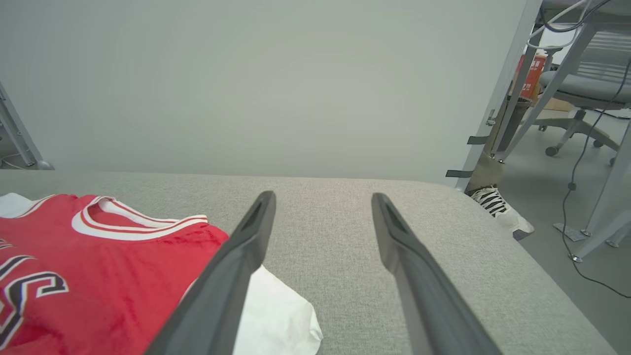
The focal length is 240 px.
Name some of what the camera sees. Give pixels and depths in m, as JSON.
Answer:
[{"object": "office chair", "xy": [581, 84], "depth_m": 1.268}]

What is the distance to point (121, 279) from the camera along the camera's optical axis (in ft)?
0.721

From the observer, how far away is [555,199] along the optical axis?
3.578 feet

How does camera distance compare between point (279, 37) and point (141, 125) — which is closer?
point (279, 37)

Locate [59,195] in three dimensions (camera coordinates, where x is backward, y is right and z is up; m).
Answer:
(-0.322, -0.355, -0.027)

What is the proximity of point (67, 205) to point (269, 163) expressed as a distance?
1.278 ft

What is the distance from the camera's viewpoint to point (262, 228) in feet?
0.289

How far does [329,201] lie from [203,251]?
0.595 feet

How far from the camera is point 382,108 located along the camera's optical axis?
537 mm

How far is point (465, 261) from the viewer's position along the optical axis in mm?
275

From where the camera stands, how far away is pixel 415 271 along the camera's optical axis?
70mm

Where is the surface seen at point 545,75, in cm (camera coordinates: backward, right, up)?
(-145.0, 146.0, 63.6)

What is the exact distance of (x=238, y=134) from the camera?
0.589 meters

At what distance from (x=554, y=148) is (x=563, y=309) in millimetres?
1927

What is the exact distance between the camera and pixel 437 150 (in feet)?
1.924

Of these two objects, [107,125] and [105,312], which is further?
[107,125]

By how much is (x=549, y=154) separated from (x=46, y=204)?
7.636ft

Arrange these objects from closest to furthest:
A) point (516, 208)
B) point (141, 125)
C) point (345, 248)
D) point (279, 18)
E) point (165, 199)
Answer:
point (345, 248)
point (165, 199)
point (279, 18)
point (141, 125)
point (516, 208)
